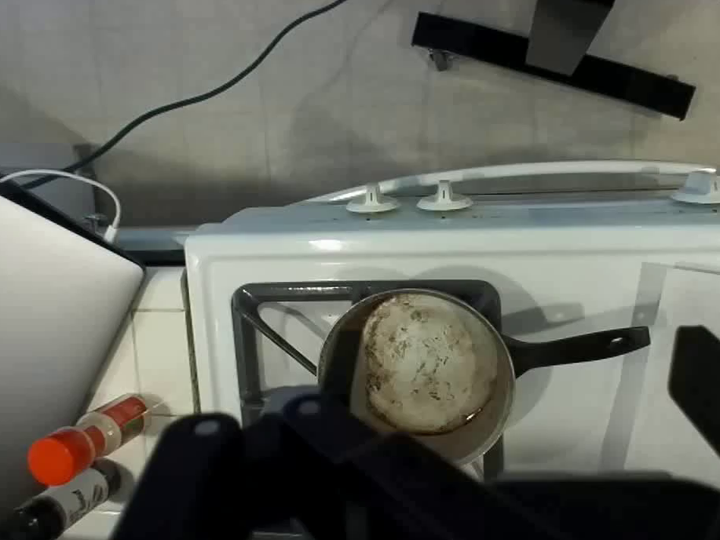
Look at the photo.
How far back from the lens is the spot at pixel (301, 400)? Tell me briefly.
Maybe 115 millimetres.
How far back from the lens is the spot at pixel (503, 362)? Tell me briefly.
Maybe 466 millimetres.
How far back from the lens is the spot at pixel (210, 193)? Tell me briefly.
Maybe 1612 millimetres.
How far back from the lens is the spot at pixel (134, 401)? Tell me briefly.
Maybe 620 millimetres.
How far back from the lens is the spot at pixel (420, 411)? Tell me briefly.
Maybe 533 millimetres.
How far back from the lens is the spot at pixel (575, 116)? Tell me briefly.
Maybe 1354 millimetres.
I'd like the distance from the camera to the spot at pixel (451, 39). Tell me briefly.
About 1285 millimetres from the camera.
